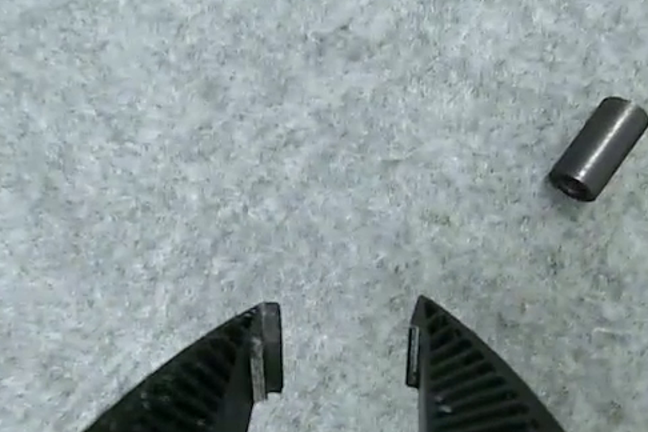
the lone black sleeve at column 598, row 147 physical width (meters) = 0.016
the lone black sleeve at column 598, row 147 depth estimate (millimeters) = 188
